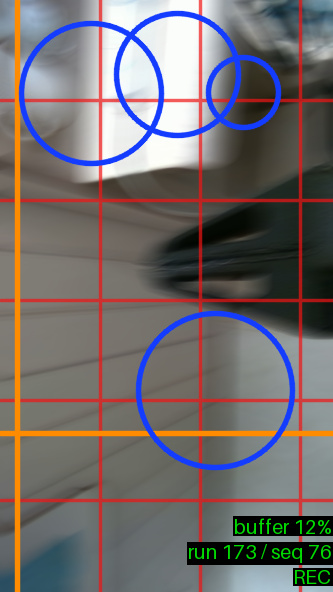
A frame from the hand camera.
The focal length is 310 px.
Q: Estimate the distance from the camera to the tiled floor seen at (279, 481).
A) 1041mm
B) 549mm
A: A
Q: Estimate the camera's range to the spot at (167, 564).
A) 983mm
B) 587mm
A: A
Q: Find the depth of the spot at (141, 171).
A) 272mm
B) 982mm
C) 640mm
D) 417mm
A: D
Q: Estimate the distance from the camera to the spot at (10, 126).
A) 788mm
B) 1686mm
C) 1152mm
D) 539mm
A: D
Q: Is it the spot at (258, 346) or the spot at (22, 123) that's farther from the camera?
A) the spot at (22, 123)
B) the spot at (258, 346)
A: B
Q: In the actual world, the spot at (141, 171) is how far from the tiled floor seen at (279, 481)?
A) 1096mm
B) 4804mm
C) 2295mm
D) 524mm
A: A
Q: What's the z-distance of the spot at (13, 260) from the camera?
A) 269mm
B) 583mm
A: B
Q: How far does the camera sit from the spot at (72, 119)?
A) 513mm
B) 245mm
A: A
